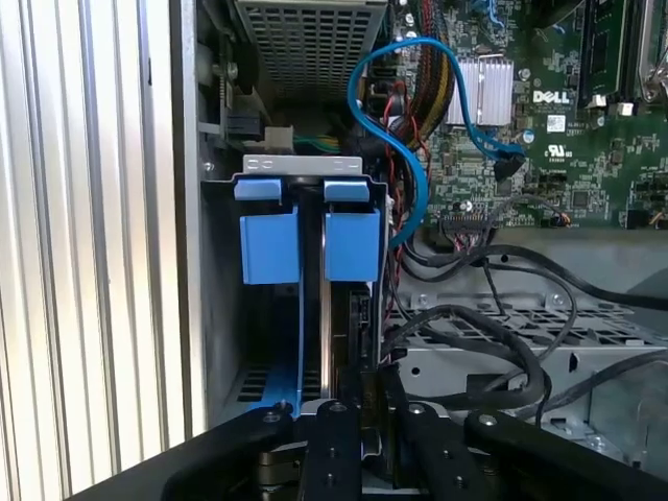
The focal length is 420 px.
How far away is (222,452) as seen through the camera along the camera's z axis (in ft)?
0.302

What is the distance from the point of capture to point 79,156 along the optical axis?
0.972ft

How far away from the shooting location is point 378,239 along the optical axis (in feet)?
0.528

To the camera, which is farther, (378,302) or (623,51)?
(623,51)

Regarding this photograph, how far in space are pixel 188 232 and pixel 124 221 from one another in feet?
0.626

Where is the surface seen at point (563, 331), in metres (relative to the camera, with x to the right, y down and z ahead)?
(0.132, 0.043, 0.235)

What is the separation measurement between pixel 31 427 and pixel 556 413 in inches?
14.61

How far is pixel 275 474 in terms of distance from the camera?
0.101 meters

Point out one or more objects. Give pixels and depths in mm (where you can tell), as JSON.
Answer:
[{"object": "blue cable", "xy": [420, 183]}, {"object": "disk", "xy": [326, 334], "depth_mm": 170}]

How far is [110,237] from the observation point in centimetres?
30.5

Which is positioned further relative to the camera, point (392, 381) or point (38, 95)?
point (38, 95)

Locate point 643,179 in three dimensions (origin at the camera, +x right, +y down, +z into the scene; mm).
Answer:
(232, -58, 306)

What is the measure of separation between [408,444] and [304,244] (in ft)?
0.317

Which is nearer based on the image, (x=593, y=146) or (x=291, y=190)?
(x=291, y=190)

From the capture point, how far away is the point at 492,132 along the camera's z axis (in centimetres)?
29.2

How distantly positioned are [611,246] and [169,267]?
343 millimetres

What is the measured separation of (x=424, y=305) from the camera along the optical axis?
0.312 metres

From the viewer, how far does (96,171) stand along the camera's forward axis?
0.980 feet
